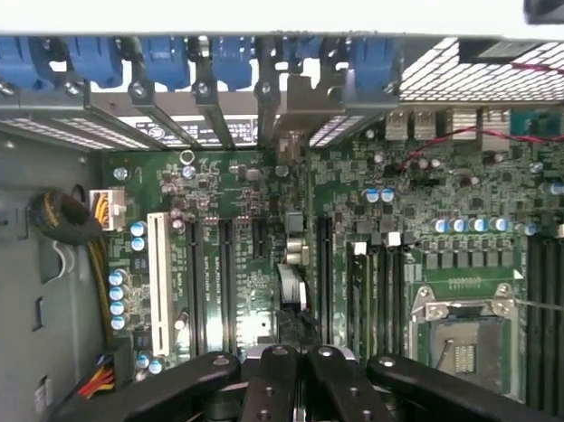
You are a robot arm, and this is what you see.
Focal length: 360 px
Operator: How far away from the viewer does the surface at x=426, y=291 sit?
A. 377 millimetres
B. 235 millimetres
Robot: B
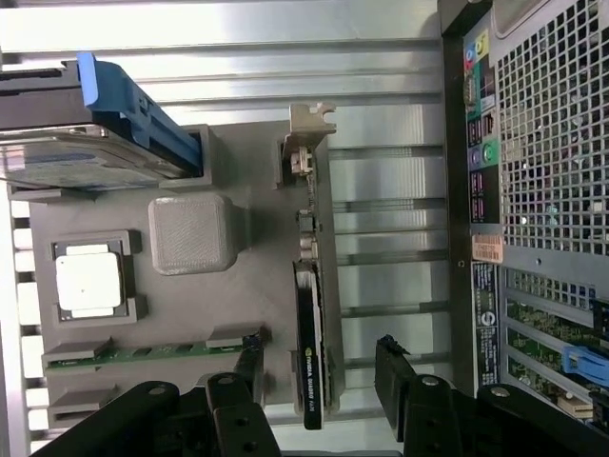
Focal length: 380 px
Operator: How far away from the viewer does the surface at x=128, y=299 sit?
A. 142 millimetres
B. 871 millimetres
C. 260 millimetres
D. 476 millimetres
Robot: C
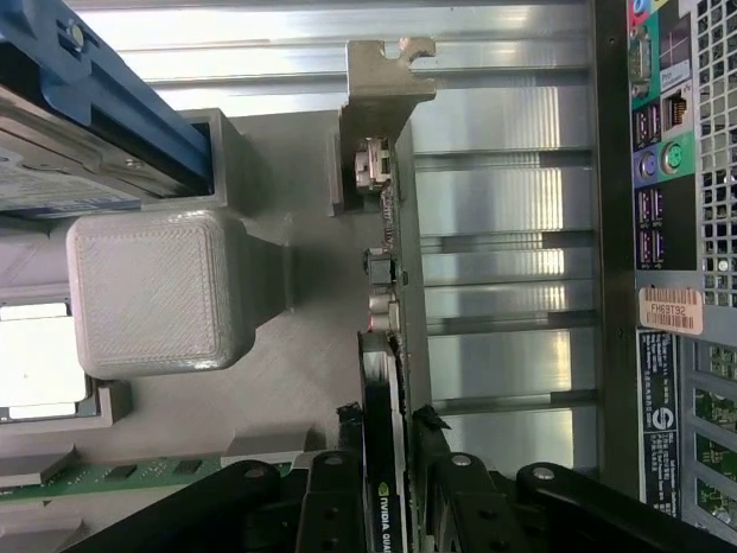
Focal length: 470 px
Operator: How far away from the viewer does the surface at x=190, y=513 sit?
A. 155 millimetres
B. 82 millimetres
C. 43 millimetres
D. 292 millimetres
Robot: B
